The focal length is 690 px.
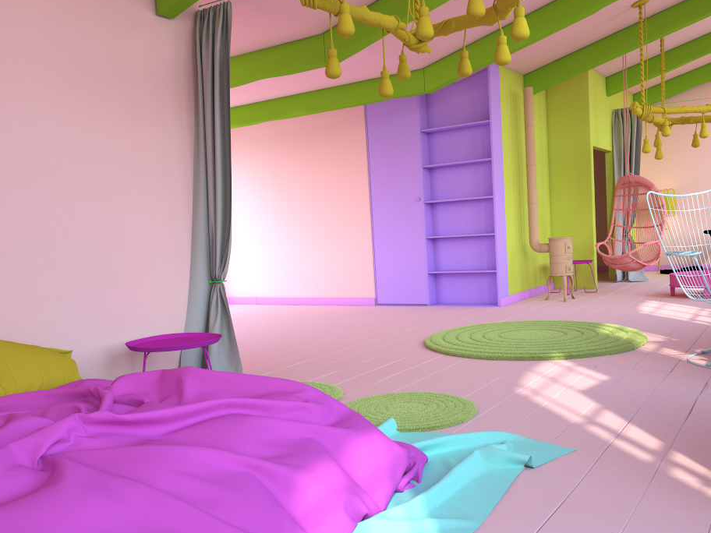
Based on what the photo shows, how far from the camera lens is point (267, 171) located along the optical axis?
35.0 ft

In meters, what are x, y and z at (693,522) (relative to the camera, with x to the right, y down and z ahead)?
(1.16, 0.88, 2.37)

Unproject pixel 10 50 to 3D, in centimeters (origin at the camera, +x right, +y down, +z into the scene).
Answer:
(-198, -124, 398)

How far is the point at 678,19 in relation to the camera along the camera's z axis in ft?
28.1

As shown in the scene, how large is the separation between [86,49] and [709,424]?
4201 mm

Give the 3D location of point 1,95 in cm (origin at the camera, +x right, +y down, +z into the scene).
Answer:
(-201, -97, 392)

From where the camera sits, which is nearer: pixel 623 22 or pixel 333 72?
pixel 333 72

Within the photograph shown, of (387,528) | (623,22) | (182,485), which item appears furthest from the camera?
(623,22)

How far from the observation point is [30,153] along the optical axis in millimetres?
4055

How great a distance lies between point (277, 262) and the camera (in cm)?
1070

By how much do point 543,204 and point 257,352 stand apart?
5.64 metres

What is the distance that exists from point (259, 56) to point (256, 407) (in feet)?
16.6

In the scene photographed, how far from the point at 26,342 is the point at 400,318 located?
193 inches

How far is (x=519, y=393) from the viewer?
4.29 m

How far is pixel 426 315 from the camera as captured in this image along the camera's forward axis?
840 cm

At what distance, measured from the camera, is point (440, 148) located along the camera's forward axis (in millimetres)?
9322

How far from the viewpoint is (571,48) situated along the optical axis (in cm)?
909

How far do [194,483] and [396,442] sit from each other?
1.20 meters

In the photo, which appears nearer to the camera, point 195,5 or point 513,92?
point 195,5

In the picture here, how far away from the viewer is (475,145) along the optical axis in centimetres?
904

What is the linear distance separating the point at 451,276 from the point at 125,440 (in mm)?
7288

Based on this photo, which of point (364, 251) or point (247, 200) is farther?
point (247, 200)

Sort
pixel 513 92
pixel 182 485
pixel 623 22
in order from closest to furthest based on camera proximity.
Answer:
pixel 182 485, pixel 623 22, pixel 513 92
